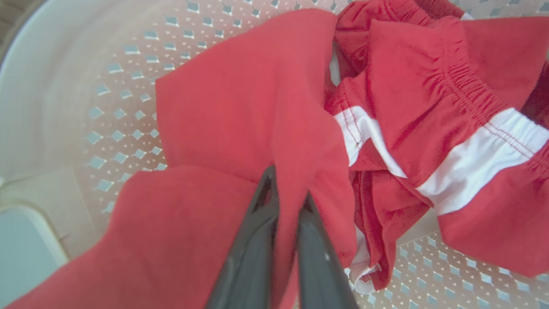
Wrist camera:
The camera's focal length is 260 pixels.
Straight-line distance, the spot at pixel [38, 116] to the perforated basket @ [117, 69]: 4.6 cm.
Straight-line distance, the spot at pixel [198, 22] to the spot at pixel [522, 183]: 19.6 cm.
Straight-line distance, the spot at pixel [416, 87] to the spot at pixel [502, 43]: 5.0 cm.
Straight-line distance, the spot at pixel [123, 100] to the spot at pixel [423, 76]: 17.6 cm.
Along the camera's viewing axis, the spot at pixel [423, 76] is 14.3 cm out.
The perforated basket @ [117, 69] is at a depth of 14.1 cm.
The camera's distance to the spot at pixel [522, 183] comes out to 12.2 cm.
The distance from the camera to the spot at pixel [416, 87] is 14.4 cm.
